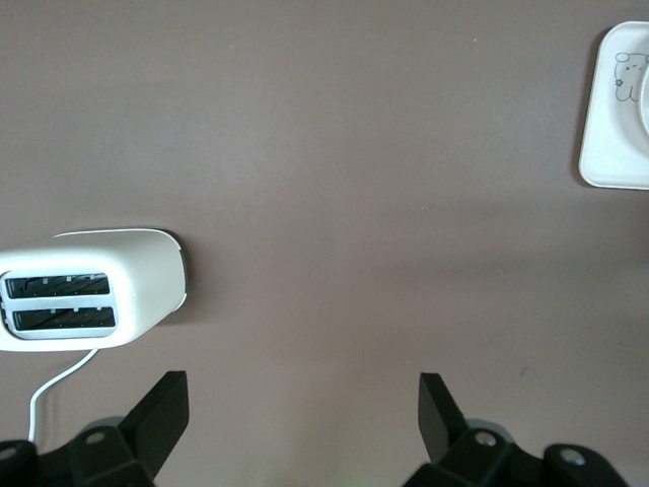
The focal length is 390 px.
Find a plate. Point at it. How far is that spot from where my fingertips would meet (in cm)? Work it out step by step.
Where the fingertips would meet: at (303, 396), depth ≈ 16.4 cm
Plate: at (614, 161), depth ≈ 56.7 cm
Forward = object depth - fingertip depth = 56.7 - 16.4 = 40.3 cm
Right of the fingertips ≈ 42.7 cm
Down from the fingertips ≈ -18.8 cm
Distance = √(forward² + right² + down²) = √(40.3² + 42.7² + (-18.8)²) = 61.7 cm
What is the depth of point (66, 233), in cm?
61.4
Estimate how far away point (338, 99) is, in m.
0.569
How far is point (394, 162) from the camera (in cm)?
58.3
